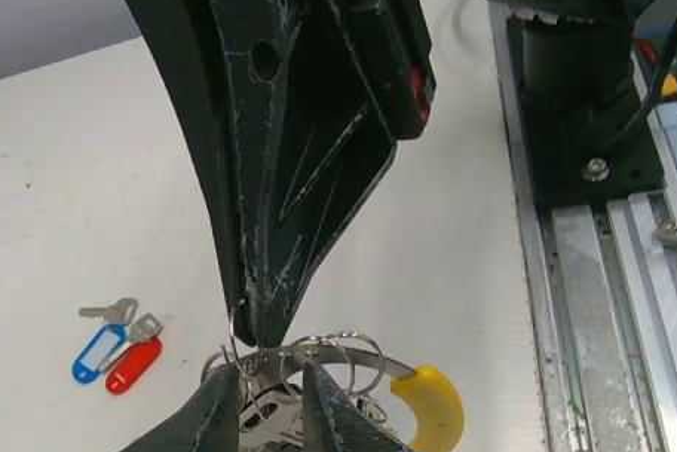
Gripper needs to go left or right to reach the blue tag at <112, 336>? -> The blue tag at <112, 336>? left.
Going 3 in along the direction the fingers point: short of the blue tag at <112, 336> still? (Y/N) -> Y.
